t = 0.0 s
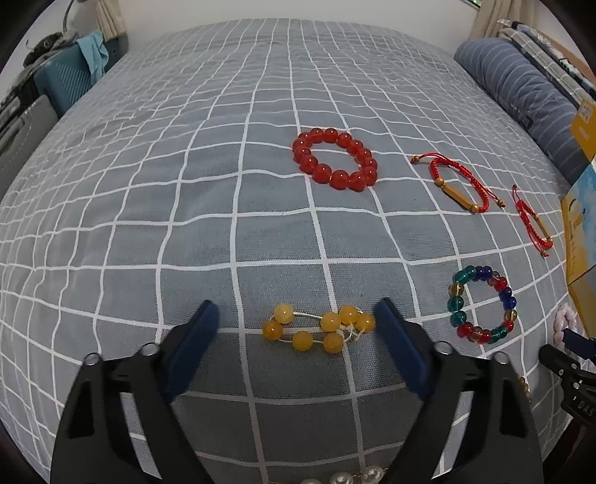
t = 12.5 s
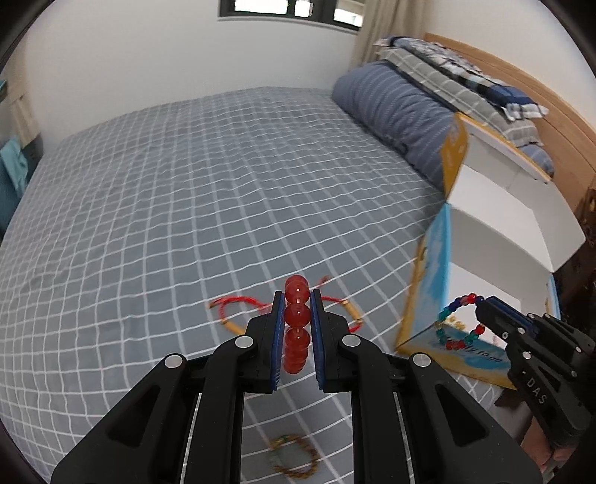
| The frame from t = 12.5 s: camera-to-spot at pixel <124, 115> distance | 64.9 cm. |
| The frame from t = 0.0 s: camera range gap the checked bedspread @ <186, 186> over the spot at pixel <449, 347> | 8.7 cm. |
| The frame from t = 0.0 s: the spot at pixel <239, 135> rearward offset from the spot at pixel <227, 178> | 3.0 cm. |
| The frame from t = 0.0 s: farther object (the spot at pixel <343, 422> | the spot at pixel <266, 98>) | The spot at pixel <266, 98>. |
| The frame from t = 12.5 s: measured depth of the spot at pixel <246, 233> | 39.9 cm. |
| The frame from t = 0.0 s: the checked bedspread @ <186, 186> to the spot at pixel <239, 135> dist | 7.2 cm. |
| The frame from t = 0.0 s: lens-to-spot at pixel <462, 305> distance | 11.3 cm. |
